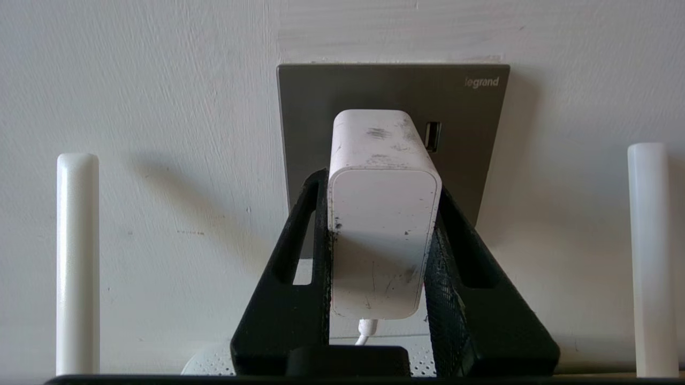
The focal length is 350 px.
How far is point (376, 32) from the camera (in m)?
0.132
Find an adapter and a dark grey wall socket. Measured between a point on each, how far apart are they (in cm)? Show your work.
Adapter: at (382, 214), depth ≈ 9.7 cm
Dark grey wall socket: at (465, 118), depth ≈ 13.6 cm
Gap in the image plane ≈ 5.2 cm
Depth gap = 13.6 − 9.7 = 3.9 cm
Total distance = √(gap in the image plane² + depth gap²) = √(5.2² + 3.9²) = 6.5 cm
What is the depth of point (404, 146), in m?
0.102
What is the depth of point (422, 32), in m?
0.131
